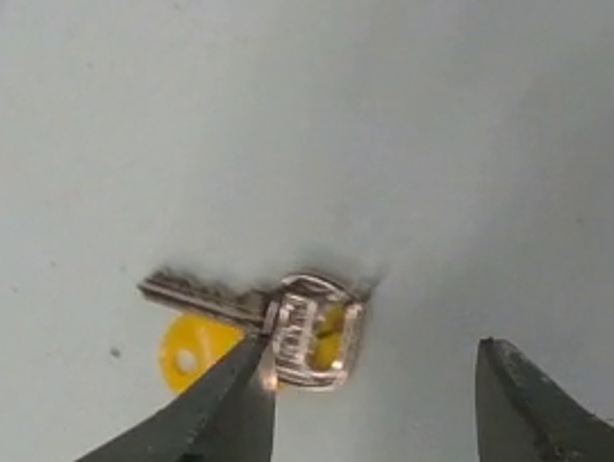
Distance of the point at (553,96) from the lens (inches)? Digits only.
7.3
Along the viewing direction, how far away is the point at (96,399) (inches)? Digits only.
8.5
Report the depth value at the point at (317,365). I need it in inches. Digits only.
7.8
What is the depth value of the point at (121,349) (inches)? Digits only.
8.5
